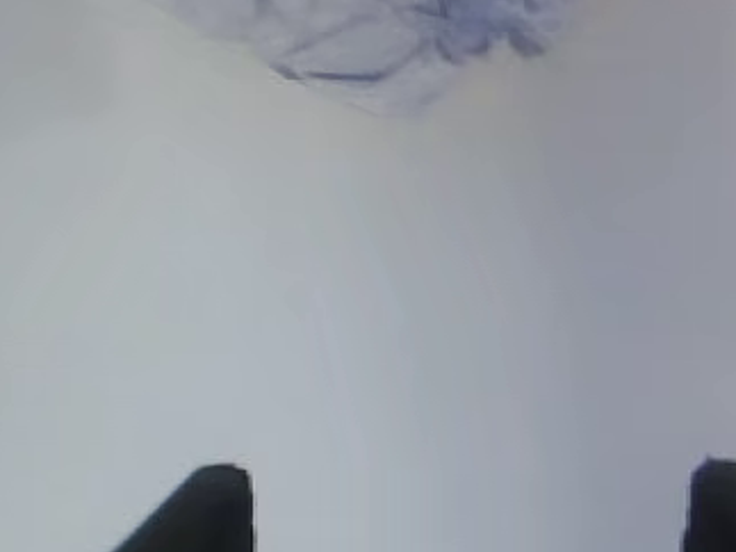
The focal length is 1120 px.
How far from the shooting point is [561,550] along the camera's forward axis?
11.66 inches

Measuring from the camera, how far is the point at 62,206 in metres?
0.275

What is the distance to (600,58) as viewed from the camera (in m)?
0.272

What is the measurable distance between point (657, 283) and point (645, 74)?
0.053 m

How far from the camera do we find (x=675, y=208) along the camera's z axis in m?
0.280

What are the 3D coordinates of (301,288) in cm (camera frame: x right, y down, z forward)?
(-1.6, 0.3, 28.1)

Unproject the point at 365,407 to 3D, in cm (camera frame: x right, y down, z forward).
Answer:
(0.0, 3.3, 28.7)

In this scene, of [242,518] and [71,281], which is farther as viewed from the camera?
[71,281]

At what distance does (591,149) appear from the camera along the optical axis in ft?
0.906

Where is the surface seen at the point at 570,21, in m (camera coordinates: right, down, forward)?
(0.050, -0.062, 0.270)

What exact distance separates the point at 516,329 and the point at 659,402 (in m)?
0.043

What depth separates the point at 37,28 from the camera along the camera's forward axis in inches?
10.52

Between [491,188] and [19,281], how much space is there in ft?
0.382

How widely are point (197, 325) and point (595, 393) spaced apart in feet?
0.338

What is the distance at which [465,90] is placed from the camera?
0.894ft

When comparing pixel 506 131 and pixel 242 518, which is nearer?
pixel 242 518

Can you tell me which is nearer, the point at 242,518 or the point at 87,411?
the point at 242,518

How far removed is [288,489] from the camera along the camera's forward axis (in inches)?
11.42

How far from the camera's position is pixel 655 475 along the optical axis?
0.962 feet

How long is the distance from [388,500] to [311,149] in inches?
3.65

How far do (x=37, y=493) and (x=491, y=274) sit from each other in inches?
4.92
